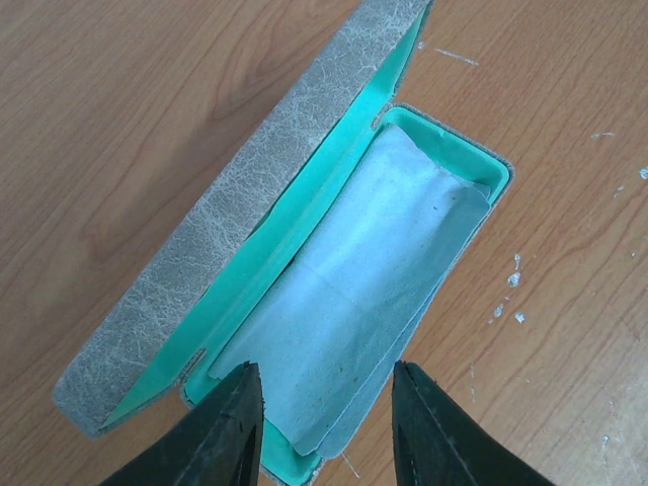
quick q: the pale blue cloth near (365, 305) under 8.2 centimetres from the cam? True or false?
false
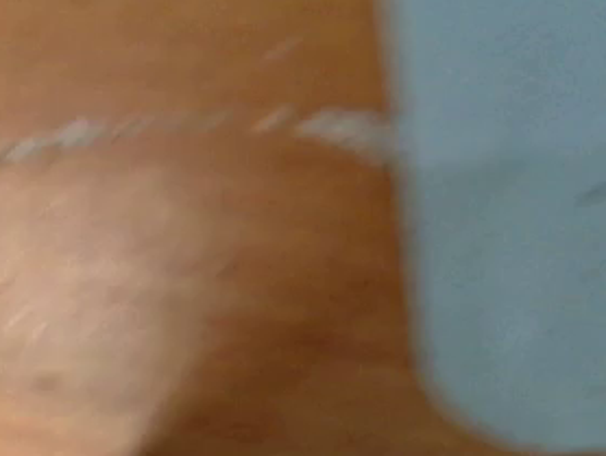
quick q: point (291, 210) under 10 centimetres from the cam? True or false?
true
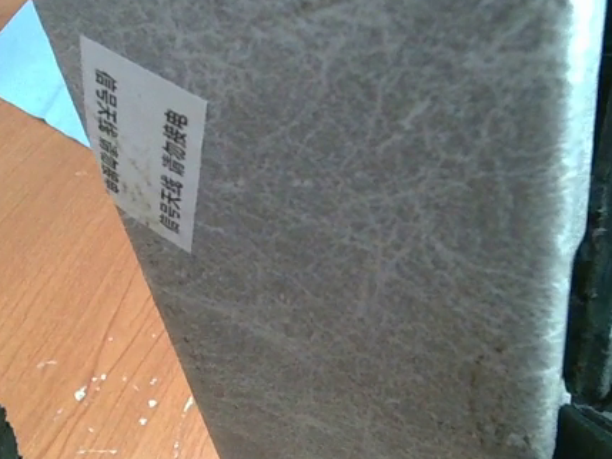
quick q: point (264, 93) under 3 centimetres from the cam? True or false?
false
